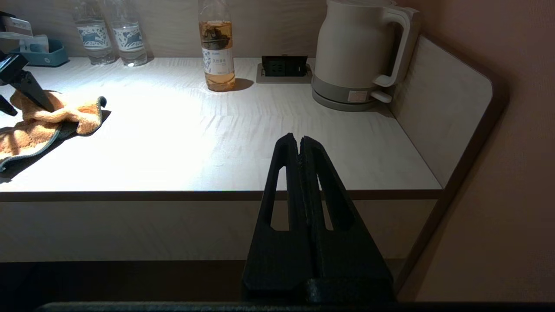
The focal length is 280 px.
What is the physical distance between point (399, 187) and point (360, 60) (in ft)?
0.770

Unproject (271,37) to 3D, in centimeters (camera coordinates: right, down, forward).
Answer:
(-2.1, -32.1, 75.8)

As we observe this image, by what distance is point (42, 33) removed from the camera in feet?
2.408

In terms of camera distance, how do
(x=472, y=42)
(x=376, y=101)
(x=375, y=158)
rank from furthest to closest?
(x=376, y=101)
(x=375, y=158)
(x=472, y=42)

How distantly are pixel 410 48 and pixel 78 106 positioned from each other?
566 mm

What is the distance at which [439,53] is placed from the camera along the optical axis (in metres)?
0.390

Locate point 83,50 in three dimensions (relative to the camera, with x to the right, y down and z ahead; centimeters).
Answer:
(-53.6, -29.1, 76.5)

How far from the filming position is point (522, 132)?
0.972 feet

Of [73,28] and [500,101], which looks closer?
[500,101]

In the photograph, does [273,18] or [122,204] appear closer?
[122,204]

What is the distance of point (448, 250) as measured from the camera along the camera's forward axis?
422 mm

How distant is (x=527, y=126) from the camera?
29.0 cm

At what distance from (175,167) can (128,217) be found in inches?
3.77

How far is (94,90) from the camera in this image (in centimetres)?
61.1

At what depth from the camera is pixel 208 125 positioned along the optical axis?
1.664 feet

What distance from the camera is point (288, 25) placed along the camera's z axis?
0.739 metres

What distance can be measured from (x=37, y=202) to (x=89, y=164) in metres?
0.078

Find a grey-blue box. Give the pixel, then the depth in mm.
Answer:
[39,54], 698 mm
